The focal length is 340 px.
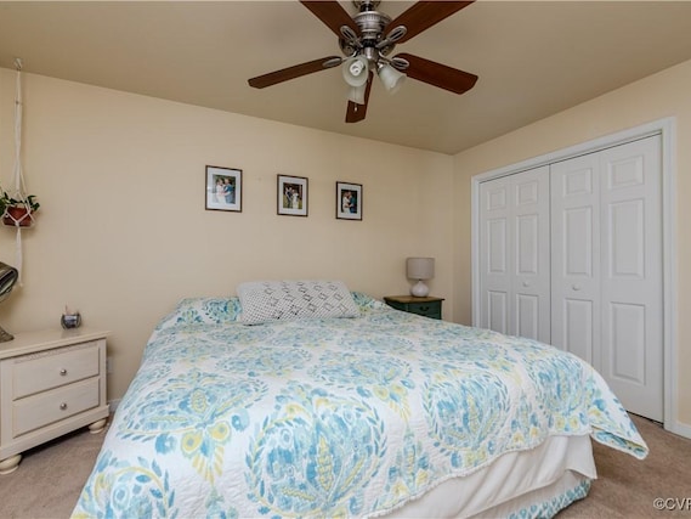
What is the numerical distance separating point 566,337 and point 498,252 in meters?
0.98

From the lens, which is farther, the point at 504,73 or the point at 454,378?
the point at 504,73

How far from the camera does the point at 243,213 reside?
2.84 metres

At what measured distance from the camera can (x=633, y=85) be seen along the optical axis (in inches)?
92.5

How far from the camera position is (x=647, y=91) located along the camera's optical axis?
228 centimetres

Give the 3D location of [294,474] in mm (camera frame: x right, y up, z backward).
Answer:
(-133, -556, -869)

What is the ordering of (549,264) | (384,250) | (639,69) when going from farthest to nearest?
(384,250)
(549,264)
(639,69)

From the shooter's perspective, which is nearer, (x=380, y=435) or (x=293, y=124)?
(x=380, y=435)

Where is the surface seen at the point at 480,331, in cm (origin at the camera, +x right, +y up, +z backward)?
(74, -39, -186)

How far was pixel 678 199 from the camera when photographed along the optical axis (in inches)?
84.5

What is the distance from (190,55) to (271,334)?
174 cm

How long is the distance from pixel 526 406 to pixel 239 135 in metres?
2.73

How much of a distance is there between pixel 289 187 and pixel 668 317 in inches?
114

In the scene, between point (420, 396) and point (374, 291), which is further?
point (374, 291)

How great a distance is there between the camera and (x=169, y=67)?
2.15 meters

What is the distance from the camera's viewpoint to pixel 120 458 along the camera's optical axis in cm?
76

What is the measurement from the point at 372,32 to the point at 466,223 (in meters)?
2.63

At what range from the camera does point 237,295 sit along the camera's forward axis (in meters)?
2.66

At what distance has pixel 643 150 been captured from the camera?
234 cm

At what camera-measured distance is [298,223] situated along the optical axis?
121 inches

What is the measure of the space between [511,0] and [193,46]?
170 cm

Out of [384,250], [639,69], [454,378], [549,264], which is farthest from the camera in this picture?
[384,250]

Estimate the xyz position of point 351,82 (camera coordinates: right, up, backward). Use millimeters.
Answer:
(27, 826, -1569)
